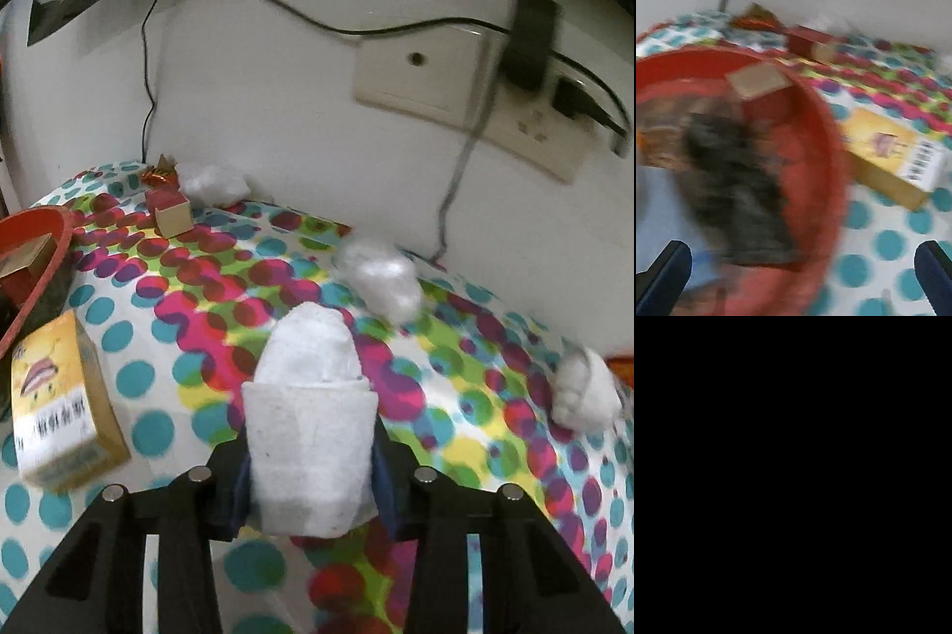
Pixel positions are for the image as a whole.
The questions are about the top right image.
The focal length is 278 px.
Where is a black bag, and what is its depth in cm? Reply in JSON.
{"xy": [737, 183], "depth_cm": 17.4}
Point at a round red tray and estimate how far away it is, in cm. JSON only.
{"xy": [831, 147], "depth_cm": 19.4}
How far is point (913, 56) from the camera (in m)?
0.350
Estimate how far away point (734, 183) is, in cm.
17.4
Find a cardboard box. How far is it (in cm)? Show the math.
Pixel: (760, 80)
Edge pixels: (740, 104), (789, 82)
Size in pixels = √((789 − 740)² + (104 − 82)²) = 54 px
Actual size ≈ 4.4 cm
Depth = focal length × actual size / size in pixels = 278 × 4.4 / 54 = 22.7 cm
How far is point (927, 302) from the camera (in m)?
0.159
